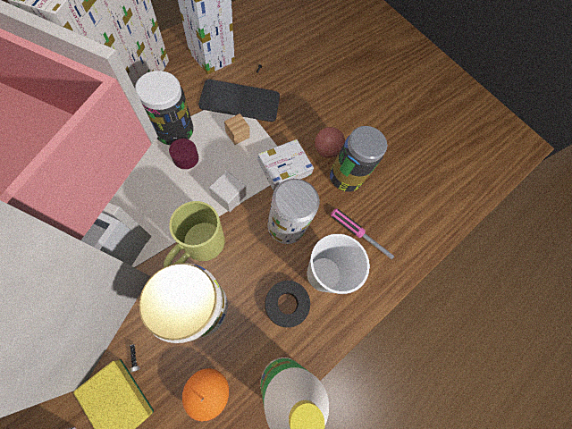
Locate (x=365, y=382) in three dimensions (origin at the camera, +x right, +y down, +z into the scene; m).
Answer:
(0.306, 0.649, 1.152)

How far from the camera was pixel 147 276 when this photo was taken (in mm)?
455

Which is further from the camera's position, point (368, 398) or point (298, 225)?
point (368, 398)

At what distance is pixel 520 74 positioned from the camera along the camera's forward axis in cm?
62.7

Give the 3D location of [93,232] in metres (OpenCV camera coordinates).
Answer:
(-0.297, 0.028, 0.459)

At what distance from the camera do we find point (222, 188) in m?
0.484

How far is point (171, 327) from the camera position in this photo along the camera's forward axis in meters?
0.315

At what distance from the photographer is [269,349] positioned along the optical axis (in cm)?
45.0

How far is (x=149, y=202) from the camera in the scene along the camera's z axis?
0.506 m

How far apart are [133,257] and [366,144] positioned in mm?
392

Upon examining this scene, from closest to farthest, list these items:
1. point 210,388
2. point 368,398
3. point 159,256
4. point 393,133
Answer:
point 210,388, point 159,256, point 393,133, point 368,398

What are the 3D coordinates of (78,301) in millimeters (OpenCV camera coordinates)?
(-216, 90, 309)

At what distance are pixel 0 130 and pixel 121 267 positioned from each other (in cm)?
20.8

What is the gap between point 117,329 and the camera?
431 millimetres

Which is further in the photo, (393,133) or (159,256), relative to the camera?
(393,133)

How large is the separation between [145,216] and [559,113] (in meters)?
0.834

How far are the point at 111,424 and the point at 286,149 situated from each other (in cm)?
47.2

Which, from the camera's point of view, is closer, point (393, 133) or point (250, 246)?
point (250, 246)

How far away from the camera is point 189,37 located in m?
0.581

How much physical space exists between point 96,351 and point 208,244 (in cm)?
20.4

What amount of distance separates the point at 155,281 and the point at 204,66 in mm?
469

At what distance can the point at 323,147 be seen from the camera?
1.772ft

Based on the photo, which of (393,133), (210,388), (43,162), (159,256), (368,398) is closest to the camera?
(43,162)
